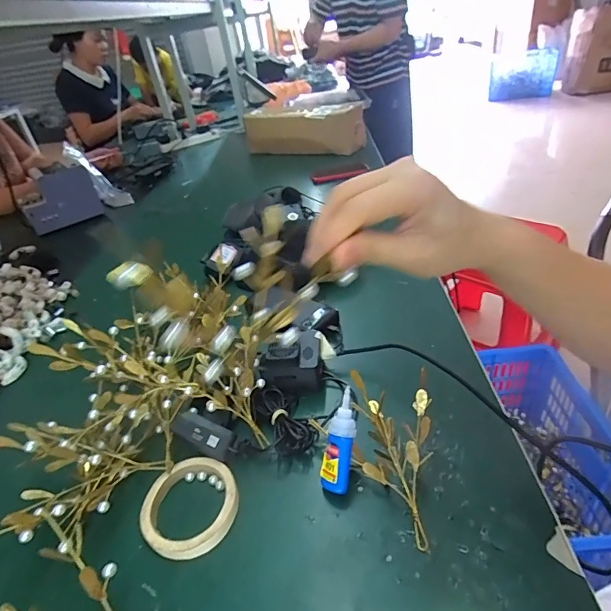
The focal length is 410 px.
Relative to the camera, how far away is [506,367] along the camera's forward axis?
1.054 m

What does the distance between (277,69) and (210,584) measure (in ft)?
8.307

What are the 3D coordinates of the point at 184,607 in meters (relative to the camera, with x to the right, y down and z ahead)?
(-0.106, 0.263, 0.359)

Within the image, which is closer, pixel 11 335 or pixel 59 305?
pixel 11 335

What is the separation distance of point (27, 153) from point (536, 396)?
1.836m

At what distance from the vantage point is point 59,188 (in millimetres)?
1068

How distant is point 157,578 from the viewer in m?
0.382

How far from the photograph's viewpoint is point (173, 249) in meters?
1.074

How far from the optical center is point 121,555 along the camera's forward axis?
395 mm

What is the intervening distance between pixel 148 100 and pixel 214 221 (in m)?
1.586

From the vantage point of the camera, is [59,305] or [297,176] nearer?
[59,305]

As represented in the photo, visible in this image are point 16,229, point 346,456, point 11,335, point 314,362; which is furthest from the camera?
point 16,229

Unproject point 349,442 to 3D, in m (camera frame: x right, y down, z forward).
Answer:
(0.044, 0.138, 0.413)

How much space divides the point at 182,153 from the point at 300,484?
152.0 centimetres

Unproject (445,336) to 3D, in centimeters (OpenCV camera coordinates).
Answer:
(19.8, 4.4, 58.5)

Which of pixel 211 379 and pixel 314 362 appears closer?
pixel 211 379

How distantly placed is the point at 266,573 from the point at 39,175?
1108mm

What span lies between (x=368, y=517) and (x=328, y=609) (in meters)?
0.085

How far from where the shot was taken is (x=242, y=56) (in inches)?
69.44

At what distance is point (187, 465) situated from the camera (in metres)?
0.461

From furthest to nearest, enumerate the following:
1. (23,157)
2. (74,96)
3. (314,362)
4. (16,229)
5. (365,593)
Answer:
1. (74,96)
2. (23,157)
3. (16,229)
4. (314,362)
5. (365,593)

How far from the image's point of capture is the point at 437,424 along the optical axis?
0.474 metres

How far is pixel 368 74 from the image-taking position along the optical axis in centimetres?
184.8
